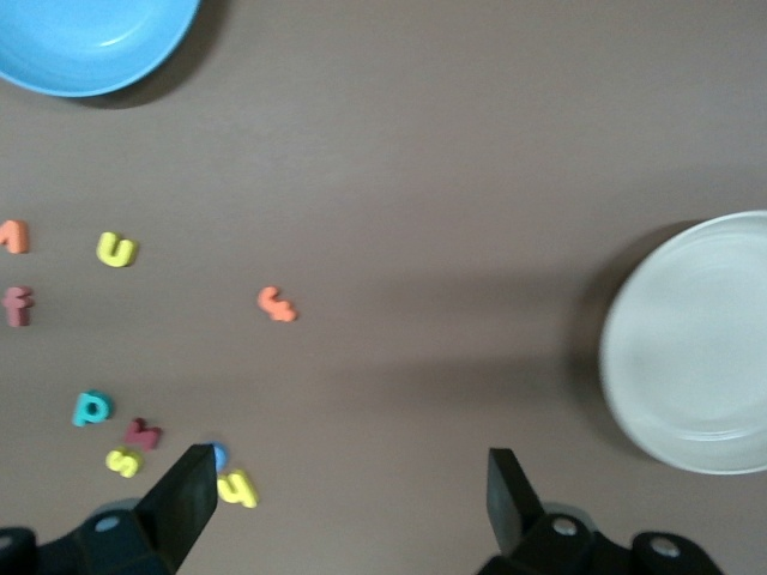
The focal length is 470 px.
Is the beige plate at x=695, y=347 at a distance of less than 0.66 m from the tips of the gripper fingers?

Yes

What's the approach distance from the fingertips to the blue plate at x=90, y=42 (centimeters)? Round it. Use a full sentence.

The approach-axis offset between the TCP and the blue plate at x=90, y=42 is 20 cm.

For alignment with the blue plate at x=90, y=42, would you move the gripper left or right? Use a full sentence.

Aligning the TCP with the blue plate at x=90, y=42 requires a shift to the left.

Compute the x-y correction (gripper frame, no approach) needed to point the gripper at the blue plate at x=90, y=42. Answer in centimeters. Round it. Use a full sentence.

To center the blue plate at x=90, y=42 on the tool axis, the gripper moves 21 cm to the left and 22 cm up.

